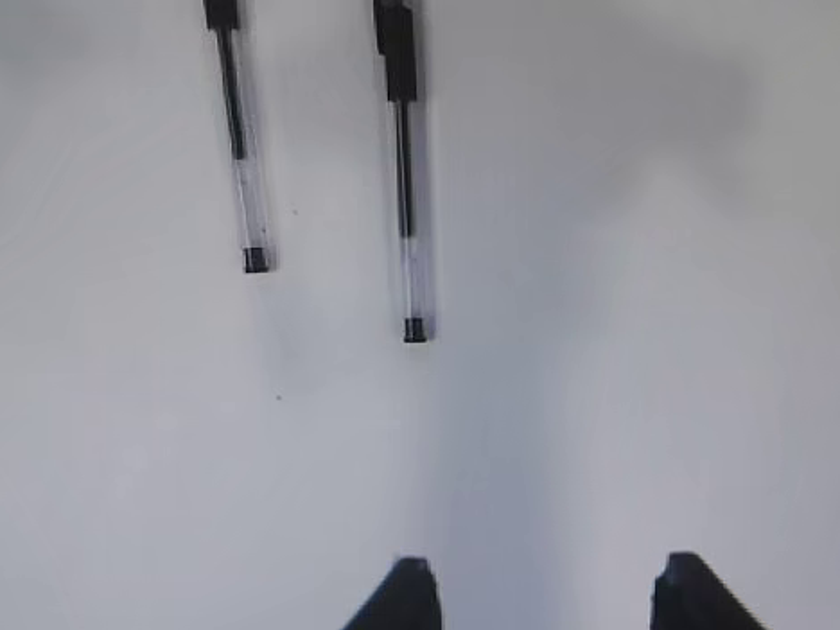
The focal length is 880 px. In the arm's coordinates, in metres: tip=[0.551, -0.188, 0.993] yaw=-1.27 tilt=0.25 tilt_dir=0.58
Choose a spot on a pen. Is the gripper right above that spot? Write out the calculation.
Pen: pixel (230, 43)
Where the gripper would land: (566, 366)
Gap right in the picture: about -0.117 m
Gap up in the picture: about 0.110 m
Picture right, in the arm's axes = (cos(yaw), sin(yaw)) = (cos(-1.27), sin(-1.27)) = (0.296, -0.955)
Picture up, in the arm's axes = (-sin(yaw), cos(yaw)) = (0.955, 0.296)
Move = gap right * picture right + gap up * picture up = -0.117 * (0.296, -0.955) + 0.110 * (0.955, 0.296) = (0.070, 0.144) m
Target = tip + move = (0.551, -0.188) + (0.070, 0.144) = (0.621, -0.044) m
Length of the move = sqrt(0.070^2 + 0.144^2) = 0.160 m
Lined up (within 0.02 m)? 0.160 >= 0.02, so no
